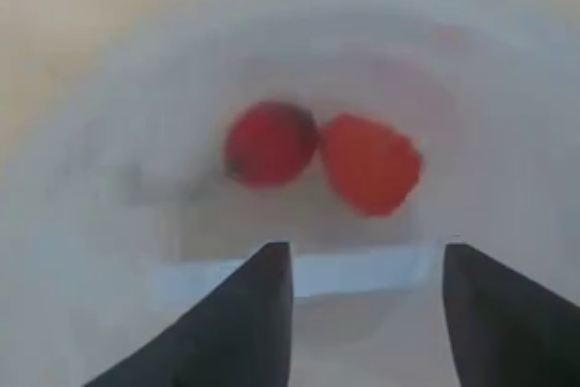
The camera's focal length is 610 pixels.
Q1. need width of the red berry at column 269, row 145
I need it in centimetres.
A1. 2.3

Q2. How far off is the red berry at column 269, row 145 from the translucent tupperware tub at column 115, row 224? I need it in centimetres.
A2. 4.4

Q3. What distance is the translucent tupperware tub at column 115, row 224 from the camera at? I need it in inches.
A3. 6.1

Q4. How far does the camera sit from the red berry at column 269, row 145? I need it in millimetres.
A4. 154

